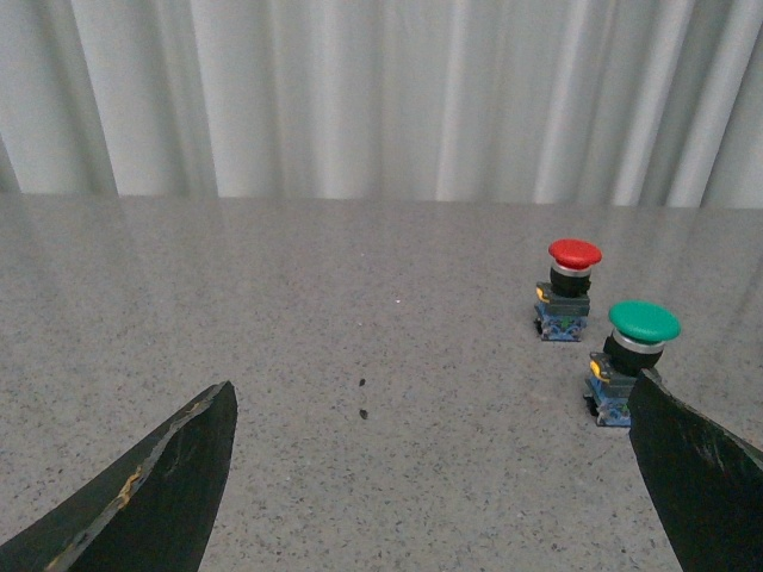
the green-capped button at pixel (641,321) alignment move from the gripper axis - Right by 5.6 inches, then down by 3.2 inches.
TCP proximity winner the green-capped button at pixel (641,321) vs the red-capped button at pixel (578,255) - The green-capped button.
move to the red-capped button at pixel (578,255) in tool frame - Right by 5.4 inches, then down by 3.2 inches, then forward by 9.4 inches.
